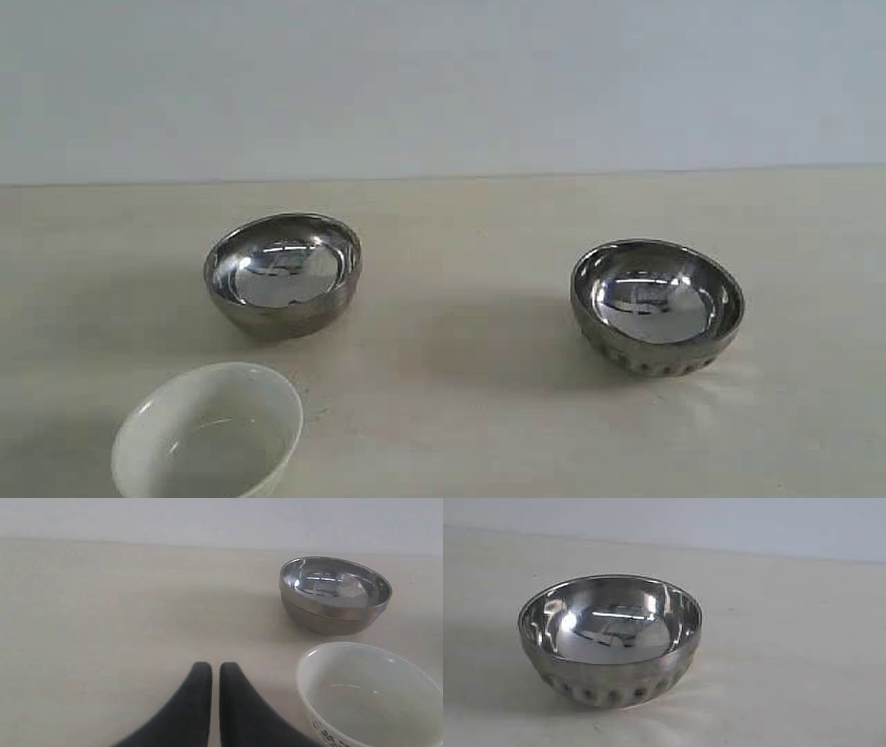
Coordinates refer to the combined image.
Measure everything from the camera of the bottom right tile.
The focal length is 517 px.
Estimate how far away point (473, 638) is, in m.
0.47
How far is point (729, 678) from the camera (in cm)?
44.4
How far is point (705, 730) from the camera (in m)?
0.39
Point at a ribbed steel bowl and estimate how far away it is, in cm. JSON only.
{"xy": [609, 640], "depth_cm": 42.9}
